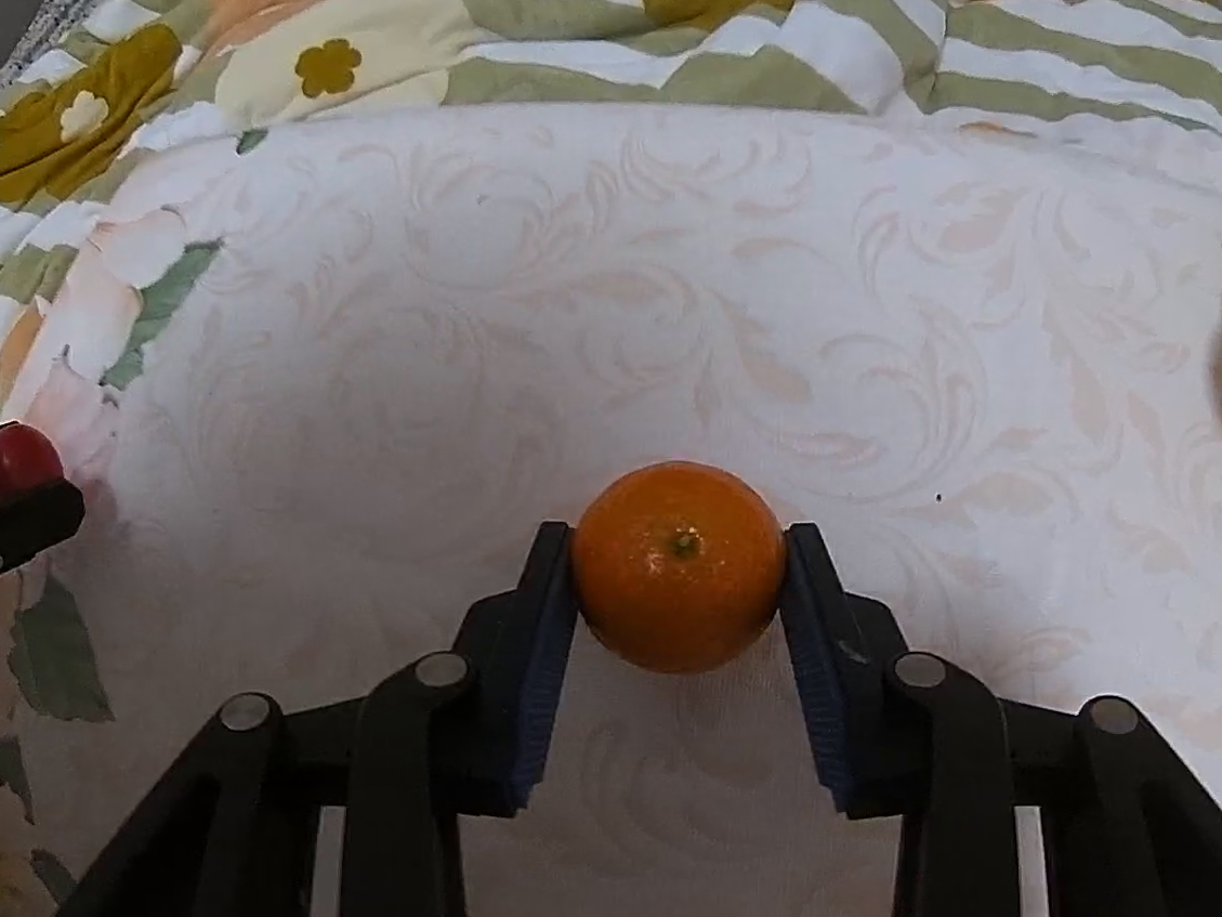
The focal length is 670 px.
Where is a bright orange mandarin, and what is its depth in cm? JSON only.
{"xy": [678, 578], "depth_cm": 9.8}
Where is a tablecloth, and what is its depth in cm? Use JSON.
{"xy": [780, 311], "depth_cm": 17.3}
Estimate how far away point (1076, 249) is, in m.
0.179
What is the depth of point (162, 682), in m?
0.130
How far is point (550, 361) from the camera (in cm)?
17.0
